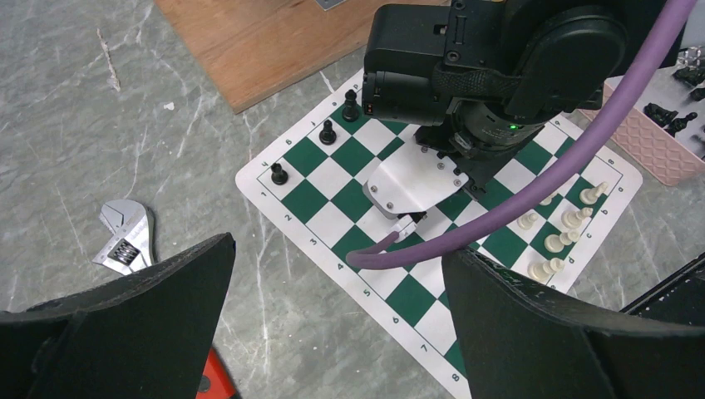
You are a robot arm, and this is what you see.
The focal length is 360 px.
Of the point at (572,369) and the point at (625,98), which has the smaller depth? The point at (572,369)
Along the viewing direction, how far away is the point at (138,322) (centimeters)? 8.3 cm
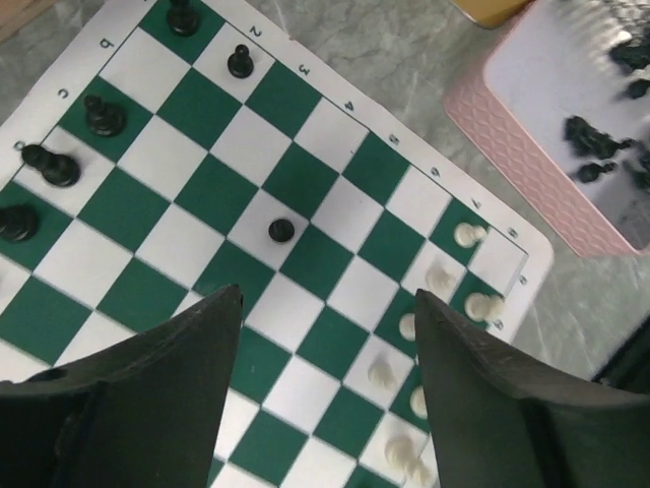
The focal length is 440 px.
Of the point at (291,25) and the point at (567,153), which has the smaller depth? The point at (291,25)
Along the viewing direction, how far away is the point at (345,123) (centimeters)? 28.7 cm
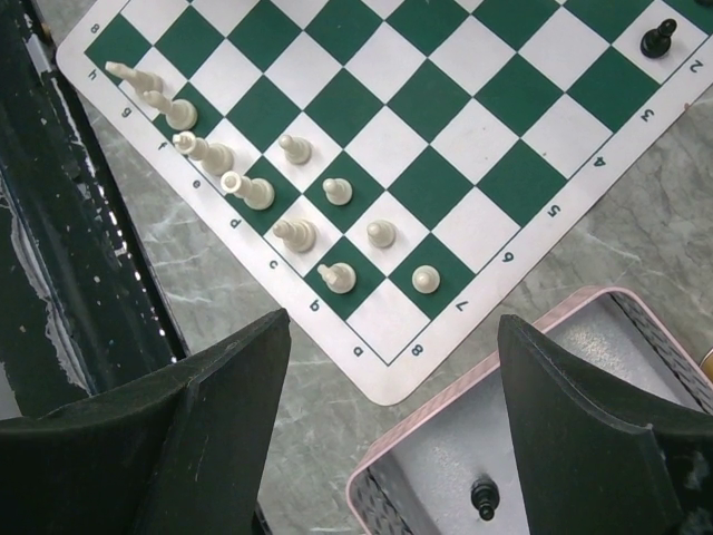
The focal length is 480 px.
Of the point at (65,138) and the point at (403,311), which has the smaller depth? The point at (403,311)
Along the viewing direction, how far away is the point at (474,483) (centimeters)? 26.7 cm
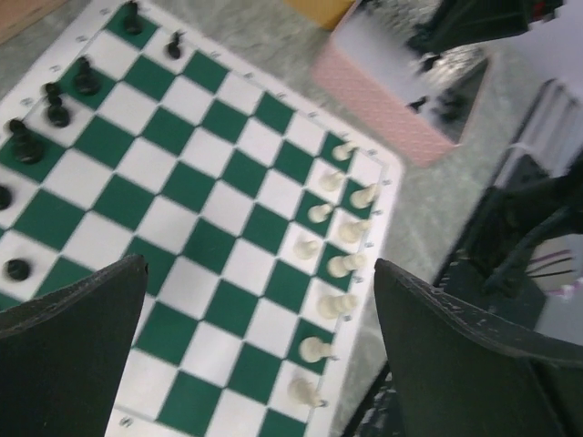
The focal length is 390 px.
Of the point at (436,238) and the point at (171,84), which has the smaller depth? The point at (171,84)
Along the viewing direction, how far away is the point at (232,356) (centimeters)? 29.6 cm
